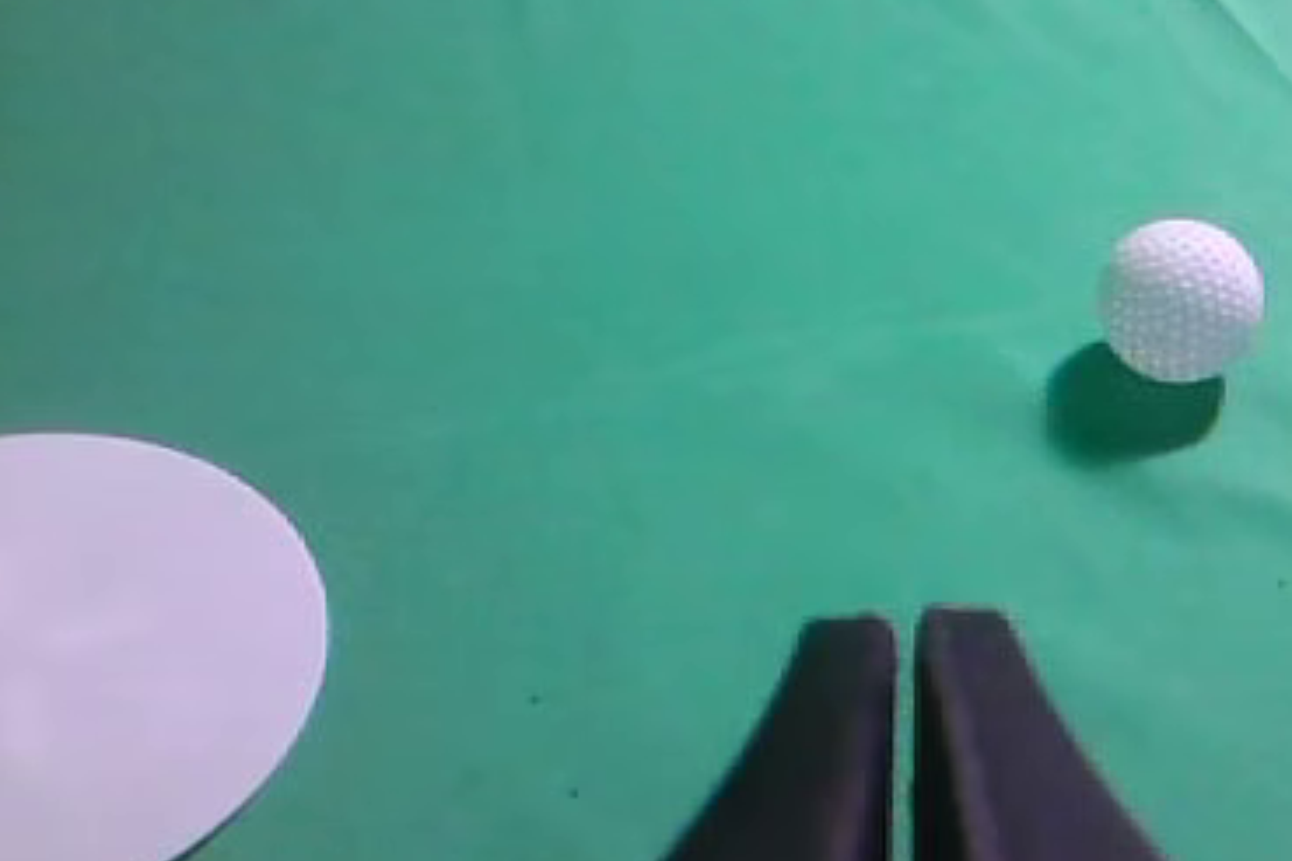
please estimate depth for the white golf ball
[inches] 15.6
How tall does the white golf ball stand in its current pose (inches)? 1.5
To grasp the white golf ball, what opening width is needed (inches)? 1.5
